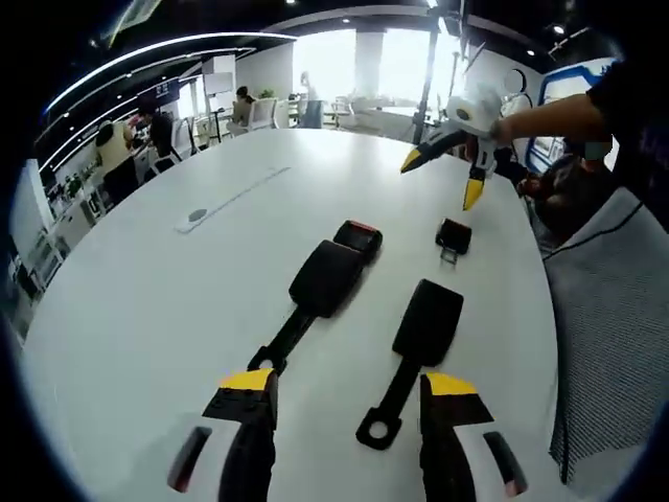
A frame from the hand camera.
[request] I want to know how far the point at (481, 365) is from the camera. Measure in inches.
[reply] 6.8 in
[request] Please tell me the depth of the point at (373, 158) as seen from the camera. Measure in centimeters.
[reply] 52.1 cm
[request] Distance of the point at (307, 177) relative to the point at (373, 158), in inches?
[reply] 8.0 in
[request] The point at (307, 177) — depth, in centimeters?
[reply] 42.5 cm
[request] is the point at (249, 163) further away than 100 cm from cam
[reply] No
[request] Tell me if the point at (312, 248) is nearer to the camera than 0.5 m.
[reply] Yes
